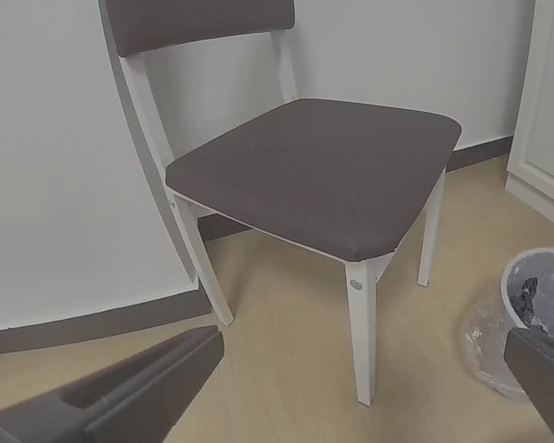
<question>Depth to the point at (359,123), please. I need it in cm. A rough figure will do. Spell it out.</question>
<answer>Fifty centimetres.</answer>
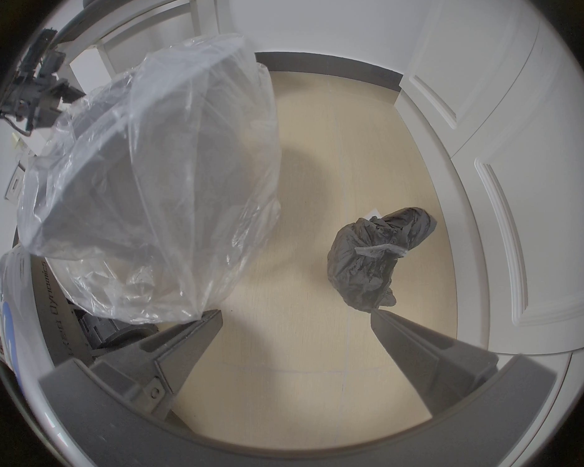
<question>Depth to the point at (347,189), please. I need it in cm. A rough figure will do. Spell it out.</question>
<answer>Thirty-one centimetres.</answer>
